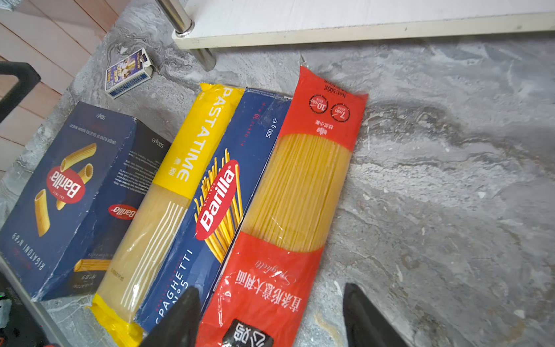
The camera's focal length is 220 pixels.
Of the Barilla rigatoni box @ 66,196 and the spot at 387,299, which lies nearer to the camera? The spot at 387,299.
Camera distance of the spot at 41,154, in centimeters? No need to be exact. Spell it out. Forty-one centimetres.
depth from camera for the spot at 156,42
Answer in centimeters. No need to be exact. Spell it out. Forty-three centimetres.
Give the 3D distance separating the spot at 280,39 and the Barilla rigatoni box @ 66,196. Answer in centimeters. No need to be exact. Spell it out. Thirty centimetres.
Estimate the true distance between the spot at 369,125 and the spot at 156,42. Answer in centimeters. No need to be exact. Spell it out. Forty-three centimetres.
